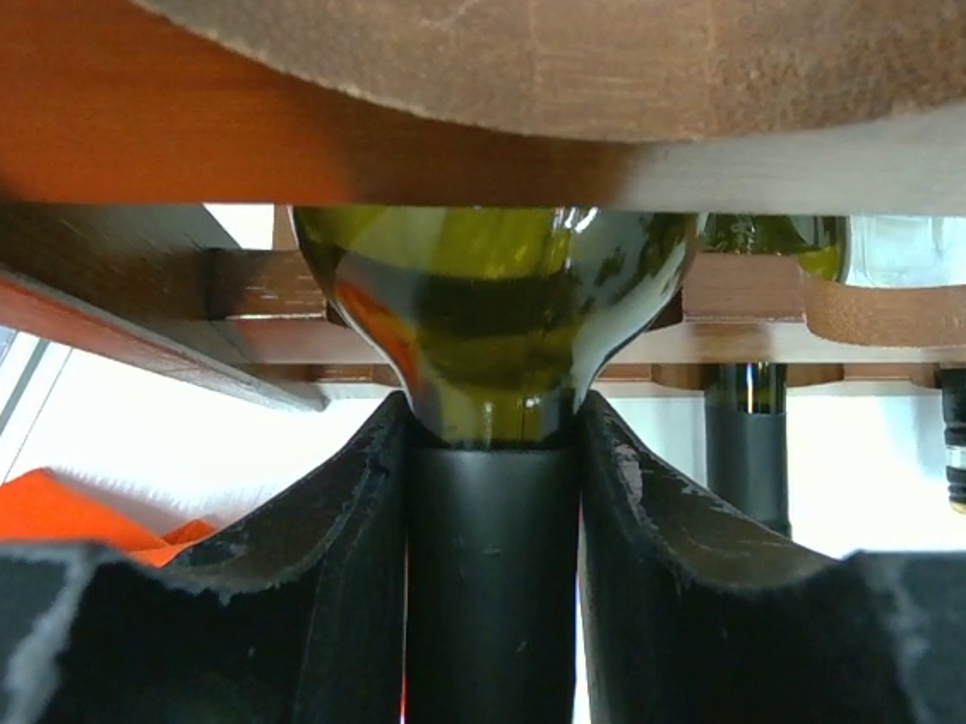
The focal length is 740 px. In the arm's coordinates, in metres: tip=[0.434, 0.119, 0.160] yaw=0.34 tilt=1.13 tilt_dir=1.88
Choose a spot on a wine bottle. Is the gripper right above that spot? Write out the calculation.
Wine bottle: pixel (497, 296)
Spot straight below the gripper: (497, 408)
Gap right in the picture ≈ -0.004 m
Gap up in the picture ≈ 0.007 m
Picture right, in the arm's axes = (cos(yaw), sin(yaw)) = (cos(0.34), sin(0.34)) = (0.943, 0.333)
Picture up, in the arm's axes = (-sin(yaw), cos(yaw)) = (-0.333, 0.943)
Move = gap right * picture right + gap up * picture up = -0.004 * (0.943, 0.333) + 0.007 * (-0.333, 0.943) = (-0.006, 0.005) m
Goal = tip + move = (0.434, 0.119) + (-0.006, 0.005) = (0.428, 0.124) m
Length of the move = sqrt((-0.006)^2 + 0.005^2) = 0.008 m
Lined up (within 0.02 m)? 0.008 < 0.02, so yes
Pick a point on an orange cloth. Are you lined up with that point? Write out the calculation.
Orange cloth: pixel (33, 509)
Spot straight below the gripper: (497, 408)
Gap right in the picture ≈ -0.154 m
Gap up in the picture ≈ -0.020 m
Picture right, in the arm's axes = (cos(yaw), sin(yaw)) = (cos(0.34), sin(0.34)) = (0.943, 0.333)
Picture up, in the arm's axes = (-sin(yaw), cos(yaw)) = (-0.333, 0.943)
Move = gap right * picture right + gap up * picture up = -0.154 * (0.943, 0.333) + (-0.020) * (-0.333, 0.943) = (-0.139, -0.070) m
Goal = tip + move = (0.434, 0.119) + (-0.139, -0.070) = (0.295, 0.049) m
Length of the move = sqrt((-0.139)^2 + (-0.070)^2) = 0.156 m
Lined up (within 0.02 m)? 0.156 >= 0.02, so no
